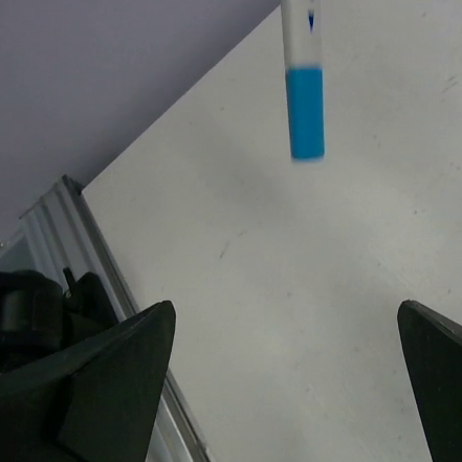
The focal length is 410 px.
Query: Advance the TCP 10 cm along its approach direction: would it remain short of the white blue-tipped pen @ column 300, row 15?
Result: Nope.
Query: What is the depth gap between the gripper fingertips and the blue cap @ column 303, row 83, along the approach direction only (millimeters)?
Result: Around 42 mm.
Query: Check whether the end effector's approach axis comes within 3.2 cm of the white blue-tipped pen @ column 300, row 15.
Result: Nope.
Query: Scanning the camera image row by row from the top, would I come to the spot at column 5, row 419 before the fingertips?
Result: Nope.
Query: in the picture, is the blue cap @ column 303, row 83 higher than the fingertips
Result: Yep.
